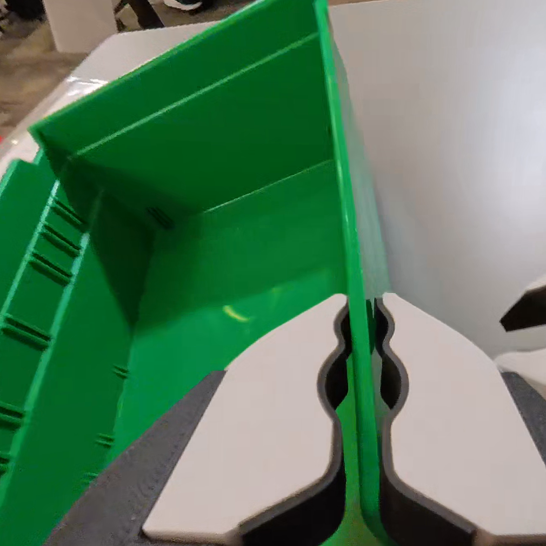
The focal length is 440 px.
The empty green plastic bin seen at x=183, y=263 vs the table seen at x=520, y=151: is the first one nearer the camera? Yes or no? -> no
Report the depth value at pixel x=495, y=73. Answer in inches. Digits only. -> 12.9
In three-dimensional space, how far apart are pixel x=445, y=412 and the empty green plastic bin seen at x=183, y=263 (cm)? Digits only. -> 29.1
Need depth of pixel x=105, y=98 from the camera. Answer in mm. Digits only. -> 318
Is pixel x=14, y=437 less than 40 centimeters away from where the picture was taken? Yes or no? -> yes
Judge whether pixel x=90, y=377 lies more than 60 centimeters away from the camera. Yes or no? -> no
